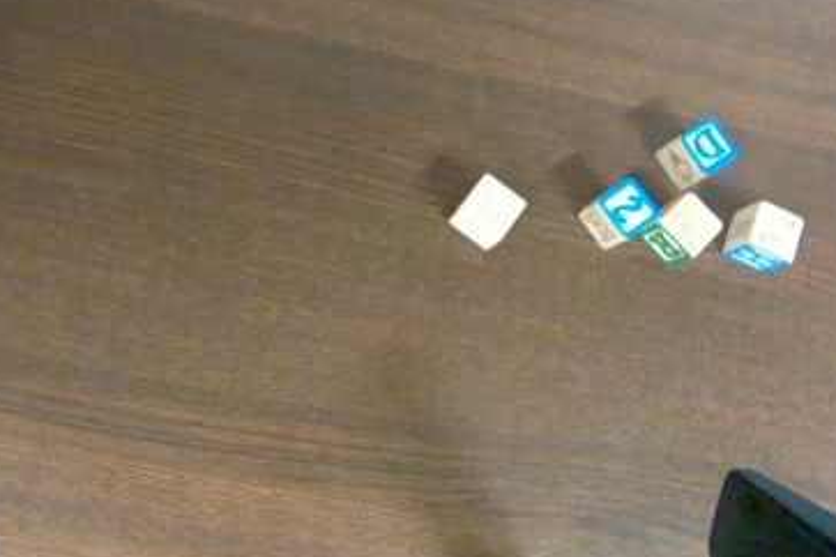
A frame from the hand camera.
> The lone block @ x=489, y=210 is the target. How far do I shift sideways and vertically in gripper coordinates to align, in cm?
To line the gripper up with the lone block @ x=489, y=210 in its own frame, it should move 8.1 cm to the right and 10.0 cm down.
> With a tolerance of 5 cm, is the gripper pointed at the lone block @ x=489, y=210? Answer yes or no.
No
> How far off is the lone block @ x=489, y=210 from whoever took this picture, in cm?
Maybe 44.4 cm.
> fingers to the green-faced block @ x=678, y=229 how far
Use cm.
Something like 41.4 cm.
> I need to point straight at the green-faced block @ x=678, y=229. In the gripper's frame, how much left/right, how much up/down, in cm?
The gripper should go 19.9 cm to the right and 11.5 cm down.
